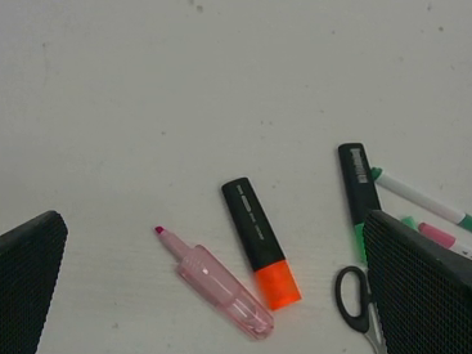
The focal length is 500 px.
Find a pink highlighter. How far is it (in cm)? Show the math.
Location: (199, 269)
Endpoints: (157, 226), (266, 336)
Span in the image = √((266 − 157)² + (336 − 226)²) = 155 px
Actual span ≈ 11.4 cm
Distance = focal length × actual span / span in the image = 500 × 11.4 / 155 = 36.8 cm
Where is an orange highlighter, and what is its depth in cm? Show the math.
Location: (266, 256)
Endpoints: (235, 181), (285, 305)
Span in the image = √((285 − 235)² + (305 − 181)²) = 134 px
Actual span ≈ 10.2 cm
Distance = focal length × actual span / span in the image = 500 × 10.2 / 134 = 38.1 cm
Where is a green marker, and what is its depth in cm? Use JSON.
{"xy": [454, 215], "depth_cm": 44.3}
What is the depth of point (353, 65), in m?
0.484
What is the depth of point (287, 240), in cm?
40.5
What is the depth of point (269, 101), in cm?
44.7
